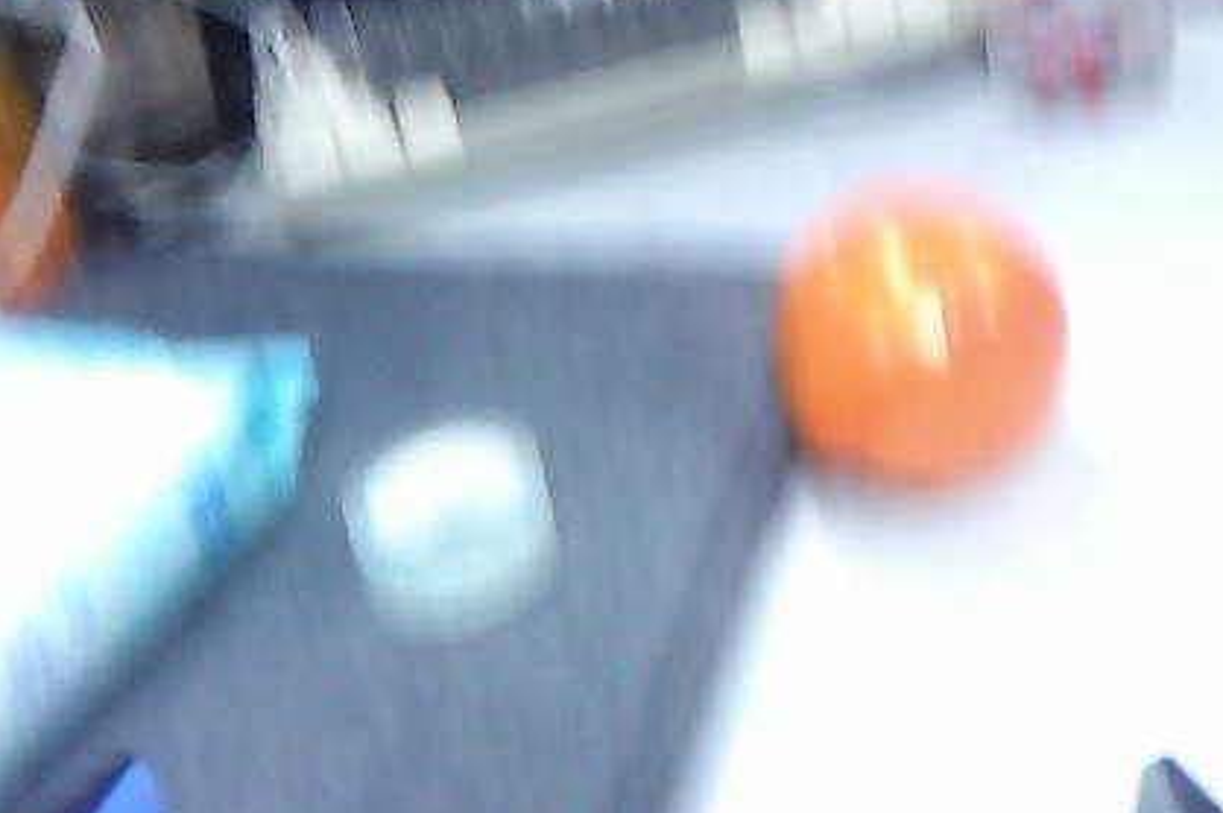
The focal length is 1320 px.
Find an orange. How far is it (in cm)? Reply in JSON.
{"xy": [923, 340], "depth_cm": 30.7}
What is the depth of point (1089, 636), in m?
0.30
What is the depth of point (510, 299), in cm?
41.5
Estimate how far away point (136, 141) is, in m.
0.55
